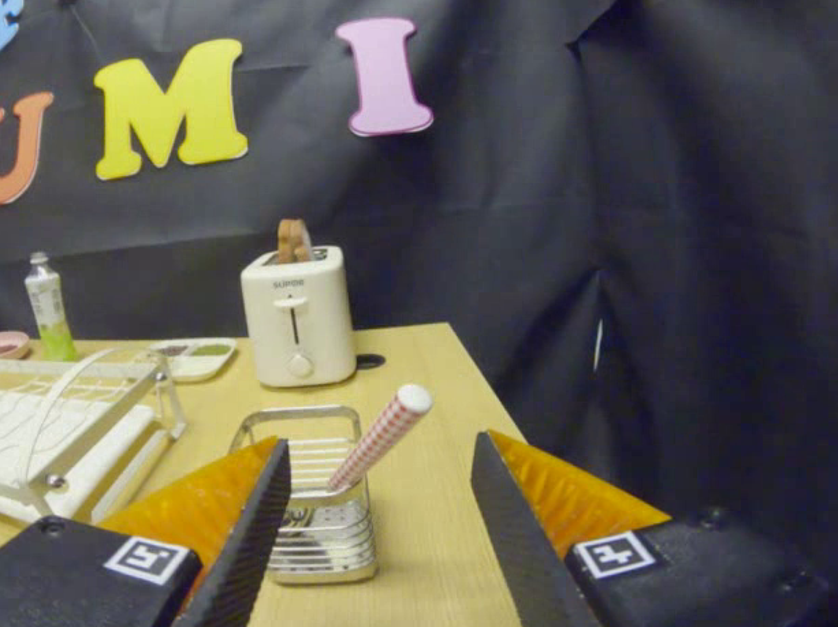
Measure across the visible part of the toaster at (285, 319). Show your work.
Physical span ≈ 12.6 cm
Endpoints: (246, 324), (349, 311)
Apparent span = √((349 - 246)² + (324 - 311)²) = 104 px
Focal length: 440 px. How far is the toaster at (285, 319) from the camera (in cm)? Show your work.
Depth = focal length · physical span / apparent span = 440 · 12.6 / 104 = 53.3 cm
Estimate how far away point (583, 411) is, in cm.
95.3
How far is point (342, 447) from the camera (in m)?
0.360
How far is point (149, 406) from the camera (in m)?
0.447
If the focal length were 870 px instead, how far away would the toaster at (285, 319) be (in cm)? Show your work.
Depth = focal length · physical span / apparent span = 870 · 12.6 / 104 = 105.4 cm
